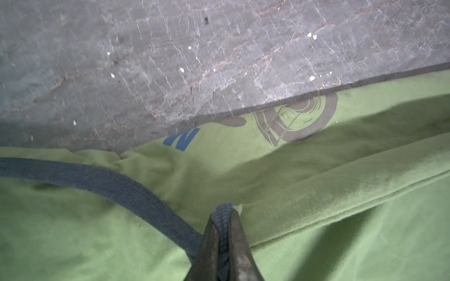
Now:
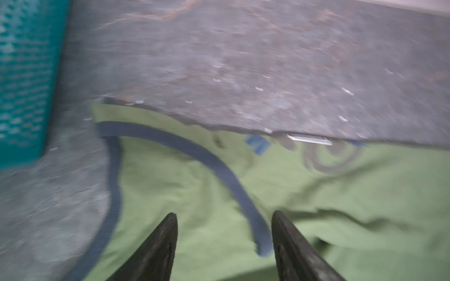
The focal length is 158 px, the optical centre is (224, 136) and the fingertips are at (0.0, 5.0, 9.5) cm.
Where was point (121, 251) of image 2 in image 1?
out of view
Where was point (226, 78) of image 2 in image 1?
[126, 67]
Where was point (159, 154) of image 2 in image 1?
[43, 218]
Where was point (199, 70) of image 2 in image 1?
[79, 68]
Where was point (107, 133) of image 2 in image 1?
out of view
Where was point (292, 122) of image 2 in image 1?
[238, 104]
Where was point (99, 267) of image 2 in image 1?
out of view
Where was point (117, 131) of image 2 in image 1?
out of view
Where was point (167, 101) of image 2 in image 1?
[39, 132]
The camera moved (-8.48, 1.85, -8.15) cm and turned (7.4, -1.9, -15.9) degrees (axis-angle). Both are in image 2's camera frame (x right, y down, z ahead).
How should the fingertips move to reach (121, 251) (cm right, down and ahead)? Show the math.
Match in image 1: out of view, so can't triangulate
Estimated depth: about 19.3 cm
Right of the camera: about -12.6 cm
Down from the camera: about 13.3 cm
From the fingertips = (right, down, depth) - fingertips = (-12.6, 13.3, 19.3) - (0.0, 5.0, 9.5) = (-12.6, 8.3, 9.8) cm
If I closed now, would that point be between the fingertips? no
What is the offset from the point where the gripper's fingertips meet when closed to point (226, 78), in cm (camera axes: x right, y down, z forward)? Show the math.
Match in image 1: (126, 67)
Lens distortion: small
With the camera's turn undone = (126, 67) rotated by (-7.4, 1.9, 15.9) degrees = (156, 70)
Parallax in x = 156 - 226 = -70 px
Pixels from centre = 156 - 224 = -68 px
Depth = (focal length * move right - pixels from centre * move ahead) / parallax = (158 * (-8.48) - (-68) * (-8.15)) / (-70) = (-1339.84 - 554.2) / (-70) = -1894.04 / (-70) = 27.1 cm
Right of the camera: about 0.5 cm
Down from the camera: about -9.4 cm
From the fingertips = (right, down, depth) - fingertips = (0.5, -9.4, 27.1) - (0.0, 5.0, 9.5) = (0.5, -14.4, 17.6) cm
If I closed now, would that point be between the fingertips? no
